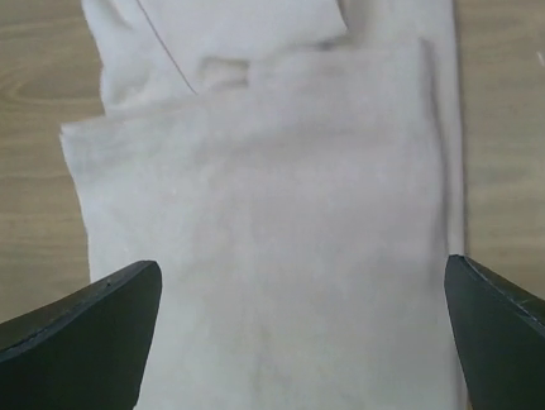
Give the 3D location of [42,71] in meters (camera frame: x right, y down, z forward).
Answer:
(-0.164, -0.096, 0.373)

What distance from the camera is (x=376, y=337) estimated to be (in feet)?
0.85

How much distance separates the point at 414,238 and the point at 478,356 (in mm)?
136

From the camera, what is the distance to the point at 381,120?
0.26 m

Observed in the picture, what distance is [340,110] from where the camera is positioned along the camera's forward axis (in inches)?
10.53

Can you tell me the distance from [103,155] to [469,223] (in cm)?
24.0

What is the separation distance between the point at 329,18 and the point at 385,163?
0.09 metres

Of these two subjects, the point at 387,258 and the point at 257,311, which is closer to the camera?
the point at 387,258

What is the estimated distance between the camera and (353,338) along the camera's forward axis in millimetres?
265

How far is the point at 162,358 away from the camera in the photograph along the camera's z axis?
32.4 centimetres

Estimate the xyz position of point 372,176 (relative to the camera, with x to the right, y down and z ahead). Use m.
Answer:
(0.053, -0.015, 0.259)

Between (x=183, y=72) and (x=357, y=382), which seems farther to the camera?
(x=183, y=72)

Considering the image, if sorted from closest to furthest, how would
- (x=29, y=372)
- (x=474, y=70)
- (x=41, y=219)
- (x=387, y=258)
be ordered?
(x=29, y=372), (x=474, y=70), (x=387, y=258), (x=41, y=219)

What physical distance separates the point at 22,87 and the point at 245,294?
0.23 meters

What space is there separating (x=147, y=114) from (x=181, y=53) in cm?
4.5

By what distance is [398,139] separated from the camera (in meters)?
0.25

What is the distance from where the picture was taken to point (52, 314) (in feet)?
0.34

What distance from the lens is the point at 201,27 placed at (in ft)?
1.01

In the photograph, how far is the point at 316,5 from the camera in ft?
0.90

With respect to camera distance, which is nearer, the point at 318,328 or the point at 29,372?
the point at 29,372

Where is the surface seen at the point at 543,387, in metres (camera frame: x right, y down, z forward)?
(0.047, 0.032, 0.082)

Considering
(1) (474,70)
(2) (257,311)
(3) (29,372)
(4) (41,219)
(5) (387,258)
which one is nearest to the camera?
(3) (29,372)

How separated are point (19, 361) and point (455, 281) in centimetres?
10.6
